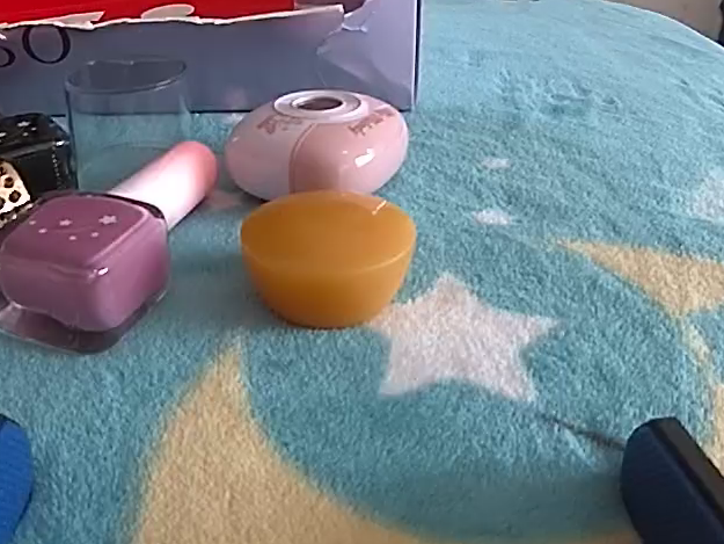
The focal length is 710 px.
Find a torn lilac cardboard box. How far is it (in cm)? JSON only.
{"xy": [360, 33], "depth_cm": 24.2}
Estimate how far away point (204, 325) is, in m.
0.15
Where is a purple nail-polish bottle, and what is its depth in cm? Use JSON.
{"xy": [71, 278], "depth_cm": 13.3}
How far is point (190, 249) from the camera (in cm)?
17.5
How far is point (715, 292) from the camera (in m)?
0.16
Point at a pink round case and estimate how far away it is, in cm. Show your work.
Position in the image: (322, 137)
Endpoints: (225, 148), (407, 137)
Size in the image = sqrt((407 - 225)**2 + (148 - 137)**2) = 182 px
True size ~ 5.0 cm
Distance = focal length * true size / size in the image = 710 * 5.0 / 182 = 19.5 cm
